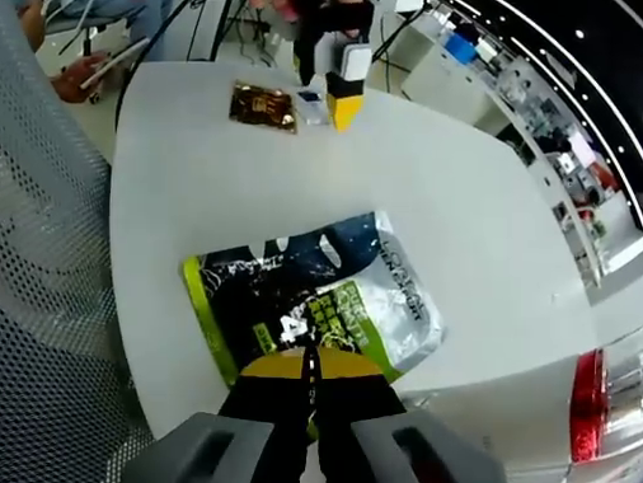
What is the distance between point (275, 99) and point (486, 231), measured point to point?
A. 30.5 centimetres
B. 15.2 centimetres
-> A
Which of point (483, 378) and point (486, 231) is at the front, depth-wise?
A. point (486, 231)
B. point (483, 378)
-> B
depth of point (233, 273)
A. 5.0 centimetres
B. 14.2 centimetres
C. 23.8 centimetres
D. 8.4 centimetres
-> B
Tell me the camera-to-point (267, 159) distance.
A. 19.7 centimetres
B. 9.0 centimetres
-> A
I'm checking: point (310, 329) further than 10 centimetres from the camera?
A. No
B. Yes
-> B
